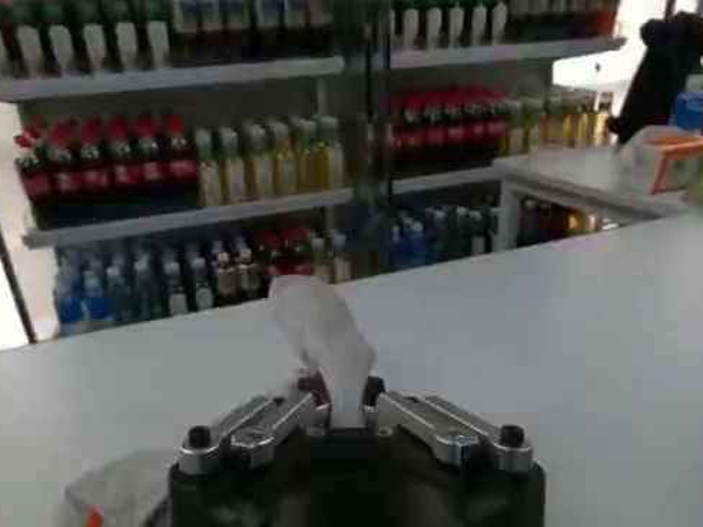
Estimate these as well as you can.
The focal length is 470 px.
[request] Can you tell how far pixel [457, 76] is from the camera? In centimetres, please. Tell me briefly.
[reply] Pixel [457, 76] has a depth from the camera of 179.9 cm.
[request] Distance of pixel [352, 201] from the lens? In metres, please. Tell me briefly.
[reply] Pixel [352, 201] is at a depth of 1.428 m.
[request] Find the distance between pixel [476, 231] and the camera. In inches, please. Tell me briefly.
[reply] The depth of pixel [476, 231] is 64.1 in.
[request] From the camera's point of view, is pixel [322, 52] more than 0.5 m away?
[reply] yes
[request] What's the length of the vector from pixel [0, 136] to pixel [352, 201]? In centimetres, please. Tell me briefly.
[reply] The segment joining pixel [0, 136] and pixel [352, 201] has a length of 113.1 cm.
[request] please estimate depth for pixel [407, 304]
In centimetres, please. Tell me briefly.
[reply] Pixel [407, 304] sits 58.3 cm from the camera.
